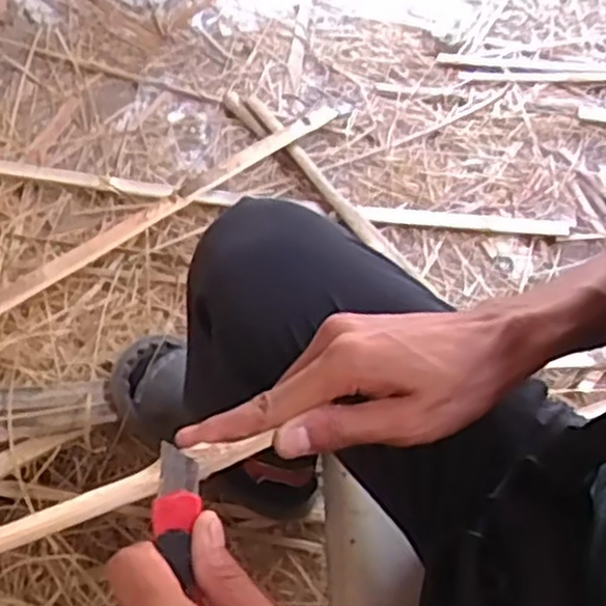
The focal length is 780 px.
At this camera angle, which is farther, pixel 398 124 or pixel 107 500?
pixel 398 124

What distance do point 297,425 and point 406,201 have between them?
0.81 meters

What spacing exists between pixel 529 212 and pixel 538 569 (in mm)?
749

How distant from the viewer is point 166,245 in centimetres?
108.2

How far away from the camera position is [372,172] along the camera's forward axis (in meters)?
1.17

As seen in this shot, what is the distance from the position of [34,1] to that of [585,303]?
1.14m

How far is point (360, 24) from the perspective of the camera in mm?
1292

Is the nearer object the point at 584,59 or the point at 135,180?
the point at 135,180

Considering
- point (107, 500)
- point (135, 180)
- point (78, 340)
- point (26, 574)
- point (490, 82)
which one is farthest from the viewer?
point (490, 82)

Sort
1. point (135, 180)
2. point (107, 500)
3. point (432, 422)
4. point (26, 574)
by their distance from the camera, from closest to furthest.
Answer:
1. point (107, 500)
2. point (432, 422)
3. point (26, 574)
4. point (135, 180)

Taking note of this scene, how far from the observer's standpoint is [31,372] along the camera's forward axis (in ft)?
3.09

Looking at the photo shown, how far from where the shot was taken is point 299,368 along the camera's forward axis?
15.91 inches

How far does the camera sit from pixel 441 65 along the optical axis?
1.25 metres

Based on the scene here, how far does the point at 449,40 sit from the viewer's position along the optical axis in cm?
127.2

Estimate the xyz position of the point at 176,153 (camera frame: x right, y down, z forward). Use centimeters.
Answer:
(-19.1, -22.6, 117.9)

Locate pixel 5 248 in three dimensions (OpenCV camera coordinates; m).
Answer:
(-0.402, -0.074, 1.044)

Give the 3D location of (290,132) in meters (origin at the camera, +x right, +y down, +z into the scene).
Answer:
(-0.020, -0.253, 1.164)

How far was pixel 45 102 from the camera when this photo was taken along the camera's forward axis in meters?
1.19

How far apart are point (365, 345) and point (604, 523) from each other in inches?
10.76

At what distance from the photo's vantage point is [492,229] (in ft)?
3.75

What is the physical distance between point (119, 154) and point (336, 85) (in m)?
0.36

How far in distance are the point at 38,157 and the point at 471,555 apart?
2.870ft

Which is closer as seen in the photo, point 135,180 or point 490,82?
point 135,180
